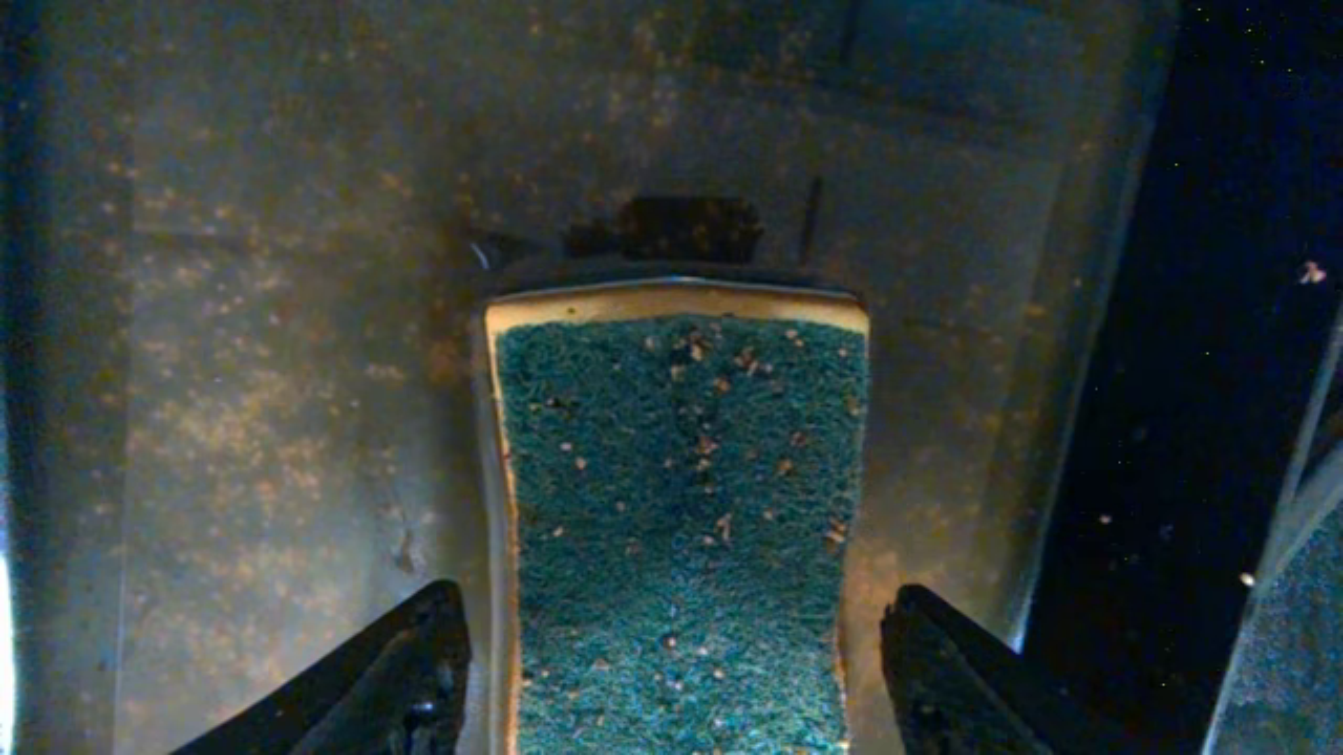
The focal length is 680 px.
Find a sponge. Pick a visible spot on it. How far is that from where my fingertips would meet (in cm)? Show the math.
Where the fingertips would meet: at (670, 620), depth ≈ 9.5 cm
Sponge: at (683, 412), depth ≈ 8.6 cm
Ahead = object depth − fingertip depth = 8.6 − 9.5 = -0.9 cm
Right of the fingertips ≈ 0.2 cm
Down from the fingertips ≈ -3.0 cm
Total distance = √(ahead² + right² + down²) = √((-0.9)² + 0.2² + (-3.0)²) = 3.1 cm
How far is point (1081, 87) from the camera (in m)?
0.11
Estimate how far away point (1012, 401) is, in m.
0.12
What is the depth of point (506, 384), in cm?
8.4
